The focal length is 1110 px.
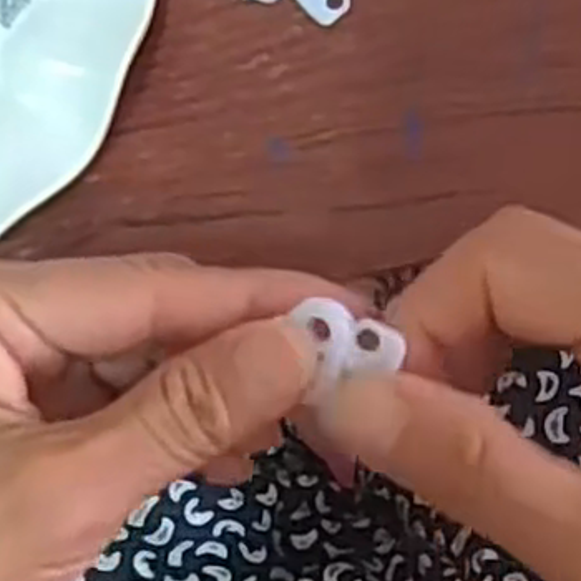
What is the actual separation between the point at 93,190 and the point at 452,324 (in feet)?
0.452

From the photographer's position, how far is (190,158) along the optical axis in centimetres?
32.8

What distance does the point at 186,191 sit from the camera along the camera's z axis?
32.7 cm

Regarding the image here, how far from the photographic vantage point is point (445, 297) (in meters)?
0.227

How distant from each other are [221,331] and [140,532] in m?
0.222

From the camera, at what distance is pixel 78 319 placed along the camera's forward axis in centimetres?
22.8

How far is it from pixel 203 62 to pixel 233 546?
7.77 inches

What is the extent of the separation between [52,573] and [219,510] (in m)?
0.230

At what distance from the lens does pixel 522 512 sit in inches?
8.29

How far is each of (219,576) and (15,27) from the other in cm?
22.2

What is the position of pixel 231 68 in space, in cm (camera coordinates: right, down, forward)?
(-1.7, -6.5, 32.8)

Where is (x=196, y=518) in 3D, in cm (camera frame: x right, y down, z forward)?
(-3.5, 8.6, 43.3)

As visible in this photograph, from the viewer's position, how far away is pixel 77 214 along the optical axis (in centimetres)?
32.7

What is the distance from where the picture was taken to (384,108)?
1.052ft

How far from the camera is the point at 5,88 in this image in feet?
1.071

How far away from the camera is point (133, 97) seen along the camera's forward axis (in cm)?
32.9

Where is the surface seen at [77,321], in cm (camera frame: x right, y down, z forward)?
(-4.2, 0.6, 22.8)

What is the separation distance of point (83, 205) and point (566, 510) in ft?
0.574
